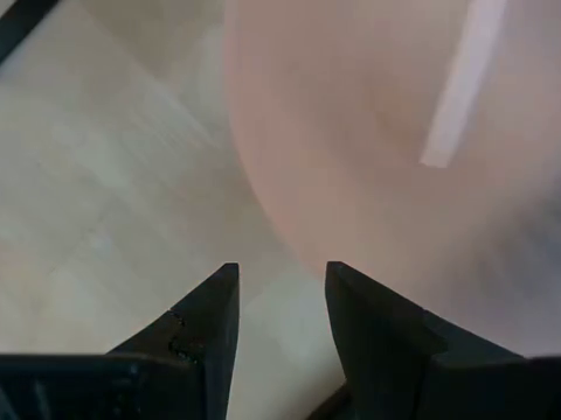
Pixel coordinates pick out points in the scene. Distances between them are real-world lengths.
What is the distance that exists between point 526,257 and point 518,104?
67 mm

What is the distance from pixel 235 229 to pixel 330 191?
0.043m

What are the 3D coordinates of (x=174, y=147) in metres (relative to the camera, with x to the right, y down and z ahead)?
(-0.044, -0.026, 0.152)

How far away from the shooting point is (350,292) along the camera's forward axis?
8.7 cm

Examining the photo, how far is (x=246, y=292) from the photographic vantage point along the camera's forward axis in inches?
6.44

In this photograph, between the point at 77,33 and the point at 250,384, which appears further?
the point at 250,384

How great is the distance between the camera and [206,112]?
0.152 meters

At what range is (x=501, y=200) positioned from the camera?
17.0 cm

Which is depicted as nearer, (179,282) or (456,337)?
(456,337)

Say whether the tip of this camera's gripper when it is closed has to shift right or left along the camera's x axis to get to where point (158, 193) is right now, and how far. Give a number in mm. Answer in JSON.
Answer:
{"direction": "left", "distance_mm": 52}

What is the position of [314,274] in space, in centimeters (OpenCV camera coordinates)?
(1.4, 2.8, 16.7)

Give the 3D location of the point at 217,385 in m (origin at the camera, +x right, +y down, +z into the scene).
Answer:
(-0.012, 0.033, 0.069)

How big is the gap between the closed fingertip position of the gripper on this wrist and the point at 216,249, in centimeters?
5.7

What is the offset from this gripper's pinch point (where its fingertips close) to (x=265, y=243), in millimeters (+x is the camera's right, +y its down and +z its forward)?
(-7, -5, 53)

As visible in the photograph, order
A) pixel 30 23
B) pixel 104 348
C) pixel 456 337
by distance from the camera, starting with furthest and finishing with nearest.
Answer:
1. pixel 104 348
2. pixel 30 23
3. pixel 456 337

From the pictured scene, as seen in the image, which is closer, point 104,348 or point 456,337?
point 456,337

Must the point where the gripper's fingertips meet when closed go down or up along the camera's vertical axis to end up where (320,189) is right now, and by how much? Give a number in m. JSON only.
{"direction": "up", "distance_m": 0.028}

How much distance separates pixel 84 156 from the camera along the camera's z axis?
5.81 inches

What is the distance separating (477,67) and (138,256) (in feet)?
0.532

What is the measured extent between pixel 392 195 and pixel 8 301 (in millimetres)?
171

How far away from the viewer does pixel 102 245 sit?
0.502 ft

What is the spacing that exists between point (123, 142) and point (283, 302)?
96 millimetres

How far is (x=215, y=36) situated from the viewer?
14.9 centimetres

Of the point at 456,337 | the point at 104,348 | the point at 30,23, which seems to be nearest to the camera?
the point at 456,337

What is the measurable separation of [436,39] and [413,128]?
3.7 centimetres

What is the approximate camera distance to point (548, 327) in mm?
182

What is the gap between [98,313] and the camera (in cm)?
15.7
